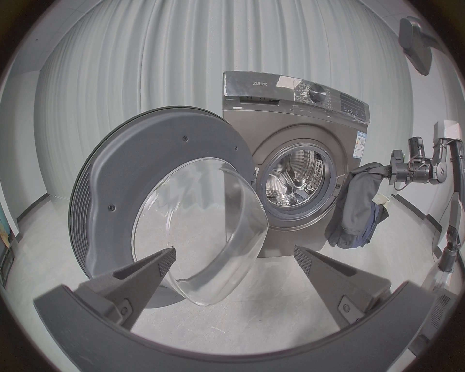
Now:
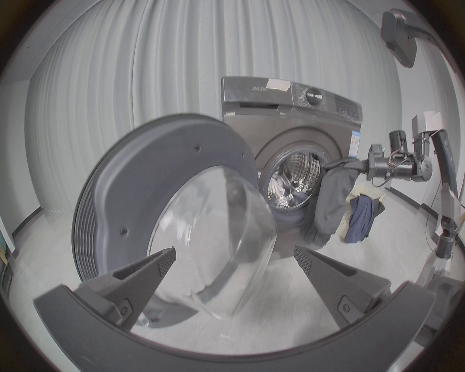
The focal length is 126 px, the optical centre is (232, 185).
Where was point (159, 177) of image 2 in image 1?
[147, 163]
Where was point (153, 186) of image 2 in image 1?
[141, 170]
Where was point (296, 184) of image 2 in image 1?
[299, 182]
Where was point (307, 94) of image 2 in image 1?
[310, 91]
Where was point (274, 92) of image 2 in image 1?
[276, 88]
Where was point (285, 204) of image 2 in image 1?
[287, 202]
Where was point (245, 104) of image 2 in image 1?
[246, 99]
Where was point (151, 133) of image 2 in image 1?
[141, 124]
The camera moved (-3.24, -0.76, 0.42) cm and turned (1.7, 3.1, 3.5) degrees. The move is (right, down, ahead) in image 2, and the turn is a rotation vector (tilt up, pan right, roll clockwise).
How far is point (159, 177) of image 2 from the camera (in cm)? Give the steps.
Match in image 1: (147, 163)
Lens distortion: too large to triangulate
Depth ≈ 12.1 cm
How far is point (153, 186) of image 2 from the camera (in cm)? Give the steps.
Match in image 1: (141, 170)
Lens distortion: too large to triangulate
Depth ≈ 11.7 cm
